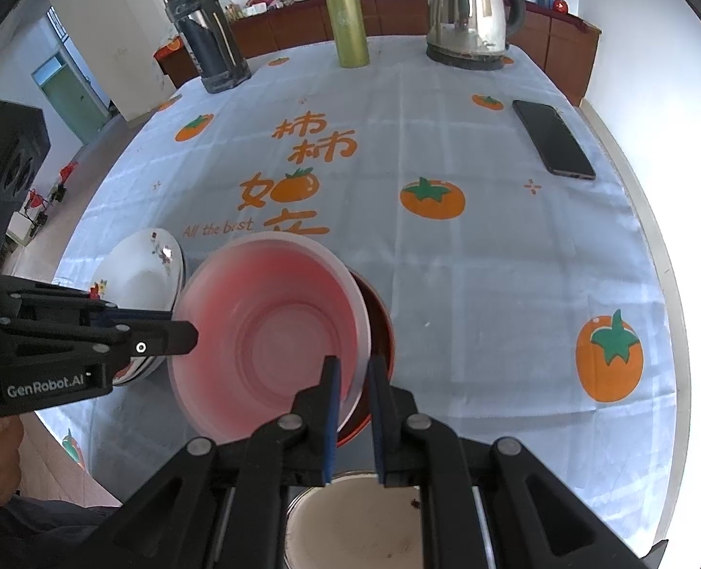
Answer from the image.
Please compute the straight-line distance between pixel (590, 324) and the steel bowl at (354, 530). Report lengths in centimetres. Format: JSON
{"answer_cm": 25.4}
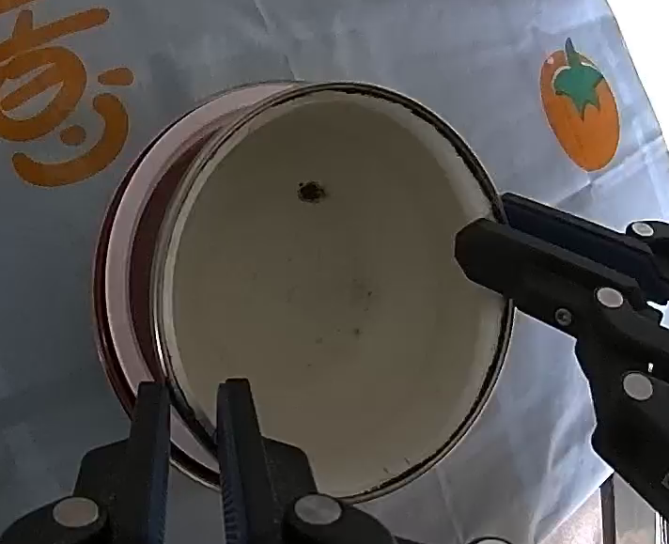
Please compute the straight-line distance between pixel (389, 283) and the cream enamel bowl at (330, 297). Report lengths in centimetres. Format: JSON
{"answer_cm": 2.0}
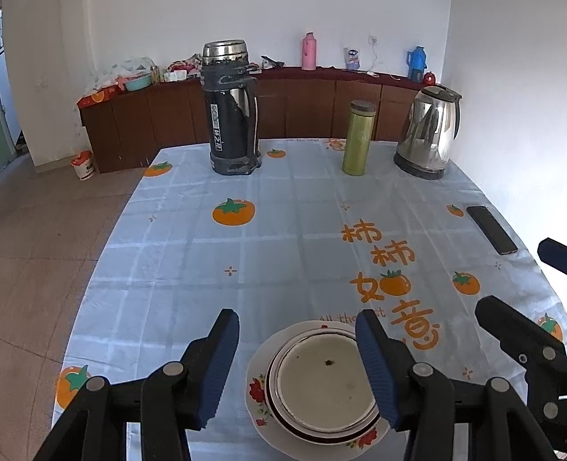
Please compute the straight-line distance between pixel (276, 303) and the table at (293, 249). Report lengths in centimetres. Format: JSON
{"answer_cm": 11.5}
